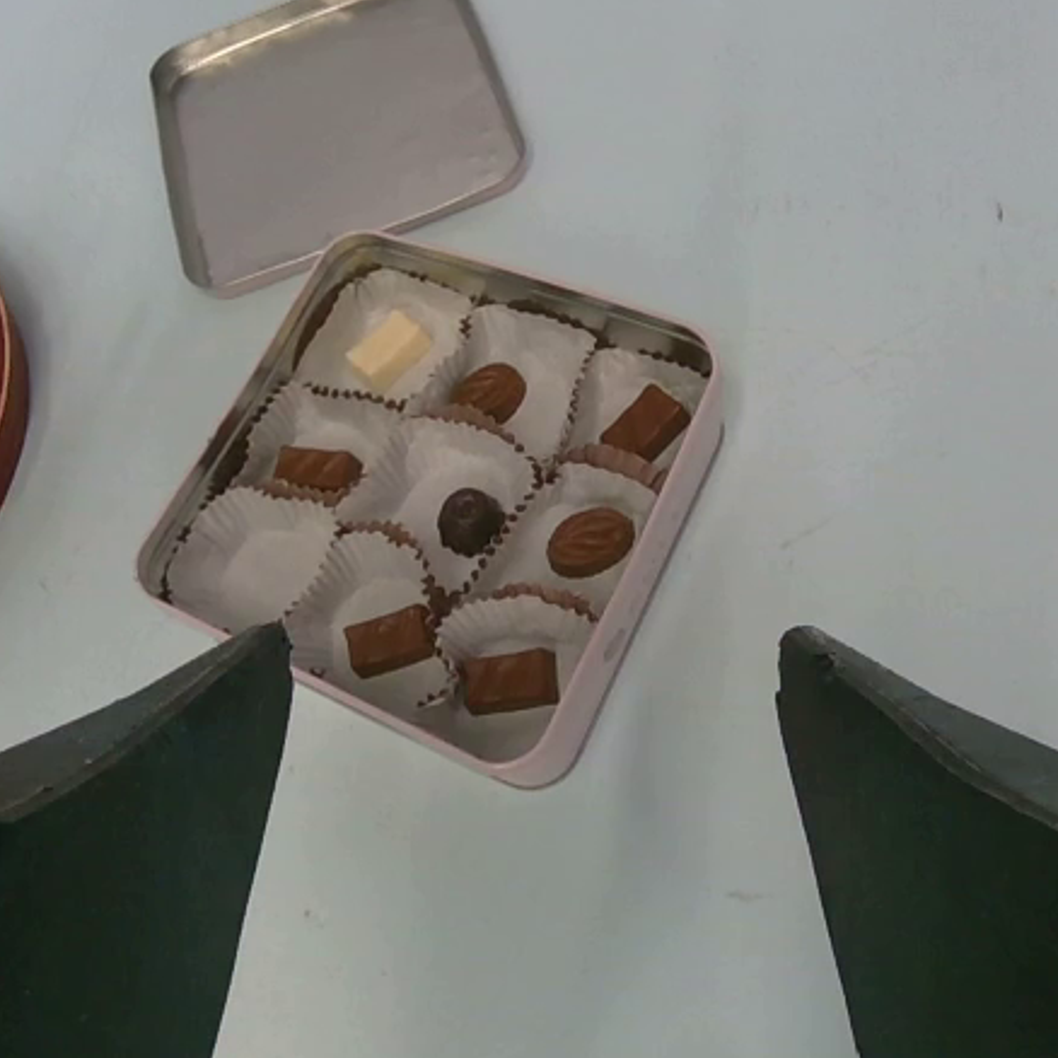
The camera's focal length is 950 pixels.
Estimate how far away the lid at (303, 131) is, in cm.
51.3
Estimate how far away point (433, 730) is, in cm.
35.0
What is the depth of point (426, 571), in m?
0.369
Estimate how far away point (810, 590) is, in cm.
36.6
